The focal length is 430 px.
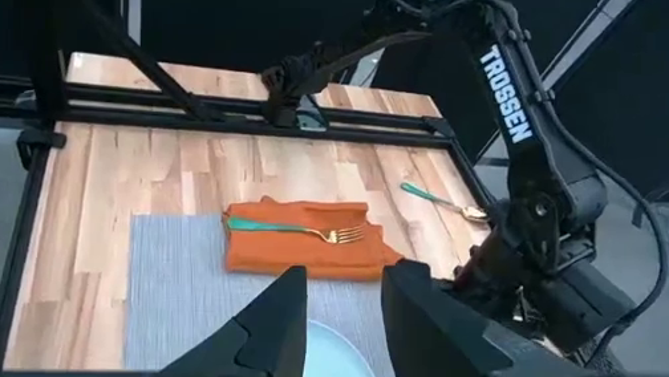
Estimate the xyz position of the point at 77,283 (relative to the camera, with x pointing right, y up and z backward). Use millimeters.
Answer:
(-306, -113, -483)

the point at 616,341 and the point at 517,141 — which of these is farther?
the point at 616,341

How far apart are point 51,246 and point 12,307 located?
3.38 inches

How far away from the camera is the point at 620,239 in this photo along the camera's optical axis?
2.392m

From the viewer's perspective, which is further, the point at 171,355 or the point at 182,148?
the point at 182,148

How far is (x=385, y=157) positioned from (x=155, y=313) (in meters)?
0.515

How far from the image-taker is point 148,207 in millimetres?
586

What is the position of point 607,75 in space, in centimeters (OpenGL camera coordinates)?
(164.0, 68.2, -274.8)

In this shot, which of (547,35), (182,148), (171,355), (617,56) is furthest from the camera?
(617,56)

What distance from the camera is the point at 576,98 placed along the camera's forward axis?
2.929 m

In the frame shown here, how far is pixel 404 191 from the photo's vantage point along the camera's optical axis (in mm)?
794

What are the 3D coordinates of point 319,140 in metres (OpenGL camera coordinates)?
(-0.030, 0.090, -0.814)

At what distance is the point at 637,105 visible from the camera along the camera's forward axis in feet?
8.643

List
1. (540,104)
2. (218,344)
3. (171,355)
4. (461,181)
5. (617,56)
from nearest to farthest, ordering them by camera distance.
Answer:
(218,344) → (540,104) → (171,355) → (461,181) → (617,56)

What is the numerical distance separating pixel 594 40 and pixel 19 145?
3120 mm

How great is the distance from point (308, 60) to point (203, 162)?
229mm

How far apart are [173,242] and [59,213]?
0.500 feet

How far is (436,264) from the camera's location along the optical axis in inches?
27.42

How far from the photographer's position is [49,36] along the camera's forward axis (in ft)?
1.767

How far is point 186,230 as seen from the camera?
58.4cm

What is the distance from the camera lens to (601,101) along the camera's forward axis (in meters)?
2.799

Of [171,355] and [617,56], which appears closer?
[171,355]

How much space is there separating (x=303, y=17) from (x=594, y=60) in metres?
2.150
